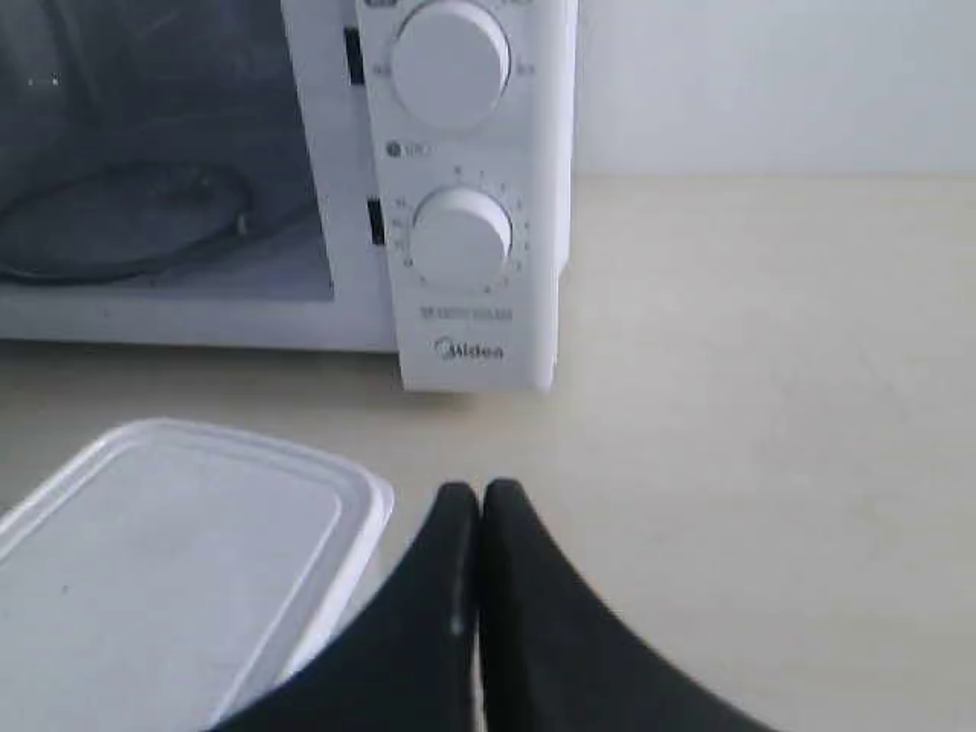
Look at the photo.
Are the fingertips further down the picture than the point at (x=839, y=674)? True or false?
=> false
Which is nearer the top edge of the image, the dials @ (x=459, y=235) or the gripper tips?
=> the dials @ (x=459, y=235)
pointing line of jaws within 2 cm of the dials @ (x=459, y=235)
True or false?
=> true
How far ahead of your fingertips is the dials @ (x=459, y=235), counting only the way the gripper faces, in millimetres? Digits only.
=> 225
